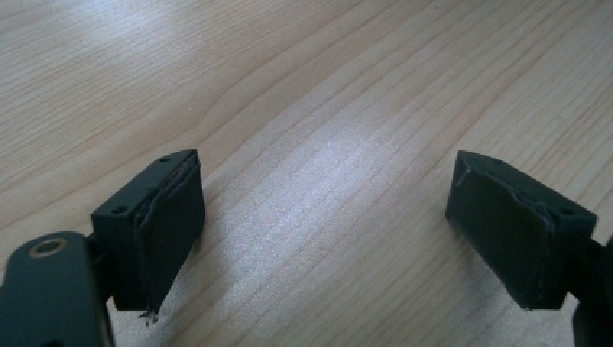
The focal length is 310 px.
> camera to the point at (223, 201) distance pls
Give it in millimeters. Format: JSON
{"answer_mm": 106}
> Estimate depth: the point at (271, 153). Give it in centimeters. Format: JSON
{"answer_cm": 11.4}
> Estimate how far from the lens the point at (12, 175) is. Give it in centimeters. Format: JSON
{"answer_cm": 10.9}
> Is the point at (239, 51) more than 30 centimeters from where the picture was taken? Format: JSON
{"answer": false}
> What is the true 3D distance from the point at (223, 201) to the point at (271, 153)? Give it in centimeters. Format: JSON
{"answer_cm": 2.4}
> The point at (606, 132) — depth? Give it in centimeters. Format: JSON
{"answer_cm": 12.1}
